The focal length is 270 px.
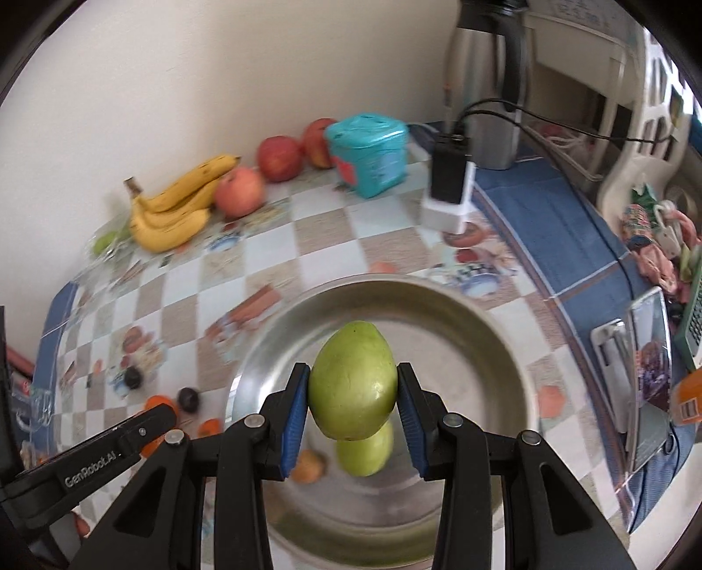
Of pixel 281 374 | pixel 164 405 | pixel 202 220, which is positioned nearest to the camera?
pixel 164 405

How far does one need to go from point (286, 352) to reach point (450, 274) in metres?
0.17

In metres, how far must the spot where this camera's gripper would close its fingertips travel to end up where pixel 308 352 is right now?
0.10

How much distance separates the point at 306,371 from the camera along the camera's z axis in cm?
11.1

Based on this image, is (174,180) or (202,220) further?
(174,180)

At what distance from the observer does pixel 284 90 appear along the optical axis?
1.062ft

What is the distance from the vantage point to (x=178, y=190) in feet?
1.10

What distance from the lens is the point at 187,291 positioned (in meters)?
0.29

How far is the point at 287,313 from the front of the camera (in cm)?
21.7

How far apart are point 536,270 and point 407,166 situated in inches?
8.90

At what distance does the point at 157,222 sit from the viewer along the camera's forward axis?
0.34 metres

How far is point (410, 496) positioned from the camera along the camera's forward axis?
157mm

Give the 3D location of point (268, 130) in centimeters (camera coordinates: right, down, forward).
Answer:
(-13.7, -28.8, 37.1)

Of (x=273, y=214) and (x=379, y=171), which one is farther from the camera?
(x=273, y=214)

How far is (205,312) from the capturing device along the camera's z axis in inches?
10.70

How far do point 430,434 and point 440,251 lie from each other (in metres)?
0.22

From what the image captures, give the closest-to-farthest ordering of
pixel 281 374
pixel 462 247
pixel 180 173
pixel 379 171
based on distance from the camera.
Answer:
1. pixel 281 374
2. pixel 462 247
3. pixel 379 171
4. pixel 180 173

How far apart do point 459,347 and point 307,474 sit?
15.2 centimetres

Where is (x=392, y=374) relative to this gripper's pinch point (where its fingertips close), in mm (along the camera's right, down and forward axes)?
(16, -7, -24)

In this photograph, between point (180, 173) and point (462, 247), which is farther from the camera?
point (180, 173)

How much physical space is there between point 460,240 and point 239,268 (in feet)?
0.82

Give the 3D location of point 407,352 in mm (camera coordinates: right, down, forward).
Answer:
(47, 41, 215)

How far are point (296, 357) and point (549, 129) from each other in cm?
59.0

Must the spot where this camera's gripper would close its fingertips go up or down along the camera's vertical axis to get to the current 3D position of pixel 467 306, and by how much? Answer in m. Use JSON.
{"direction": "up", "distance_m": 0.033}

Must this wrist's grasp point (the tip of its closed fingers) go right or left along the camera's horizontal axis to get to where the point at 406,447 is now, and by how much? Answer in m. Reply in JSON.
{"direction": "right", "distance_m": 0.041}

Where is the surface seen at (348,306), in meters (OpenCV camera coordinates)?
(-0.001, 0.004, 0.228)

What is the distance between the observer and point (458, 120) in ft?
0.60
